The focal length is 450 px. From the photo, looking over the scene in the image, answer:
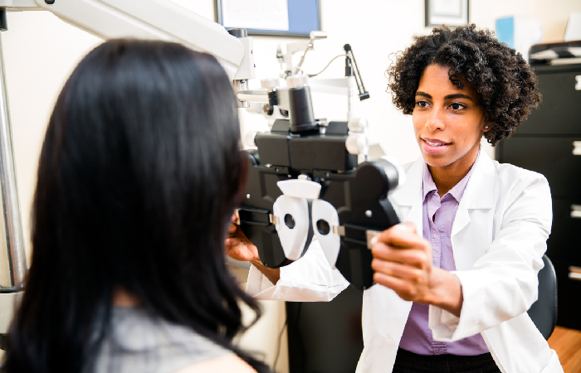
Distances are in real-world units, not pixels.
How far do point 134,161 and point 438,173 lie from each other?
96 cm

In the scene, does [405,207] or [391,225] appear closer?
[391,225]

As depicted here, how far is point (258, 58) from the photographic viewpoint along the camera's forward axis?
65.4 inches

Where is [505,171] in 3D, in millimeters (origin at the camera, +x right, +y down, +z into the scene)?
(545, -37, 1142)

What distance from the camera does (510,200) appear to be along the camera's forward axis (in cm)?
107

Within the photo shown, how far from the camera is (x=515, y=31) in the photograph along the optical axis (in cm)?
270

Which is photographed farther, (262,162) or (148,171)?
(262,162)

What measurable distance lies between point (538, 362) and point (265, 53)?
4.25 feet

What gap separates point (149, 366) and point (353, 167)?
349 mm

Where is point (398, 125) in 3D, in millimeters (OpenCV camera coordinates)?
(556, -313, 2312)

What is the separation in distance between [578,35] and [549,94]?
51 cm

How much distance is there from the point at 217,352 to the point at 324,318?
131 cm

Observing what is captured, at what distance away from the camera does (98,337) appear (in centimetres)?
48

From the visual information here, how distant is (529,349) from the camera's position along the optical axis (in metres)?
1.09

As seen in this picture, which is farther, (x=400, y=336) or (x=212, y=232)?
(x=400, y=336)

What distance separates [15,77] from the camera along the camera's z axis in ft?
3.86

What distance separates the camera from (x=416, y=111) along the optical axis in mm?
1227

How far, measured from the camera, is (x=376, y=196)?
58cm

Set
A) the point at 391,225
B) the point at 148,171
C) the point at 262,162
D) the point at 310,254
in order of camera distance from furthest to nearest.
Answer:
the point at 310,254
the point at 262,162
the point at 391,225
the point at 148,171

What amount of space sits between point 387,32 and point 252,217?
5.45 feet

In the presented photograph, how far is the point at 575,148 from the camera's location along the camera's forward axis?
245 cm

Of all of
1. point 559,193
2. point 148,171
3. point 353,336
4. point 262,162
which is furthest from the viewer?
point 559,193

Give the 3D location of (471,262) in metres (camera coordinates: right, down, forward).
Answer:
(0.44, 0.18, 1.10)
